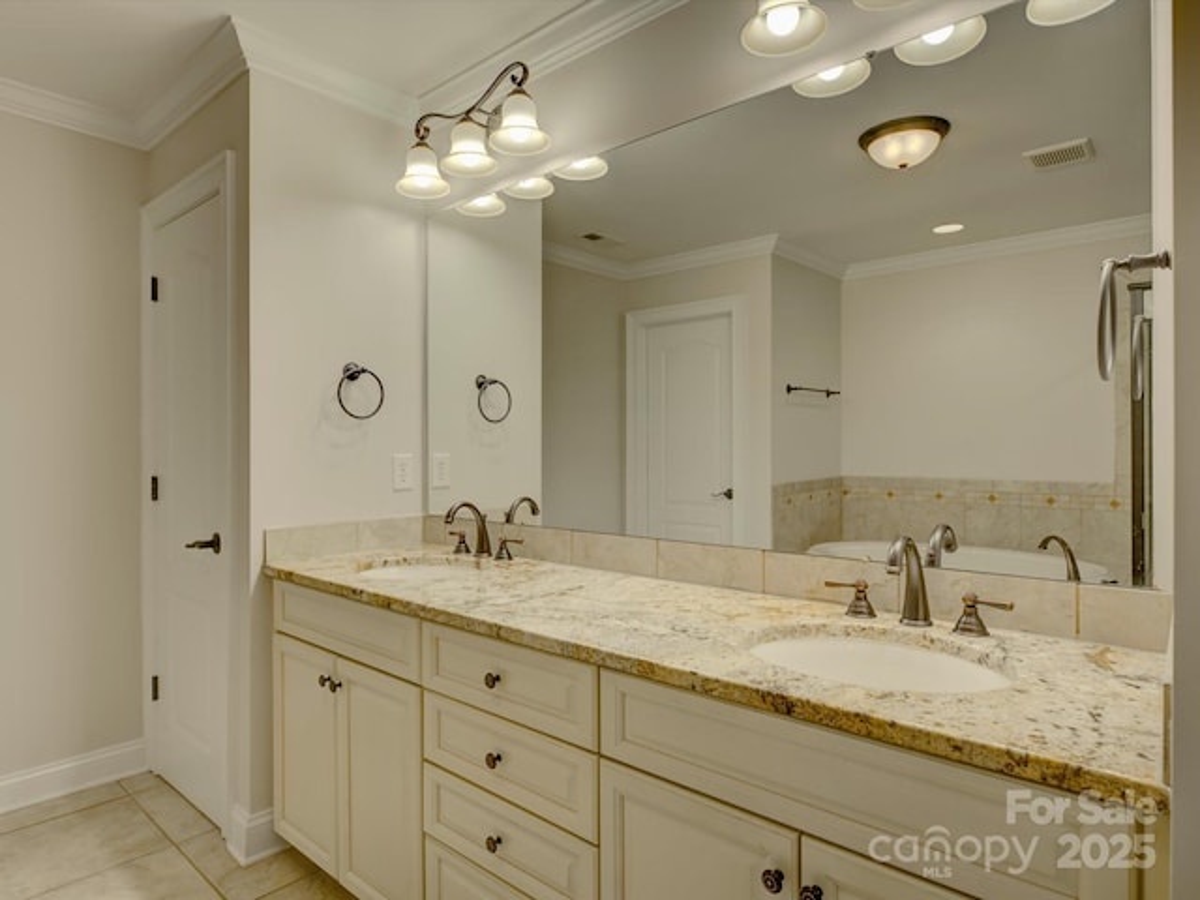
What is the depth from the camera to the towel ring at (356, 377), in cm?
235.9
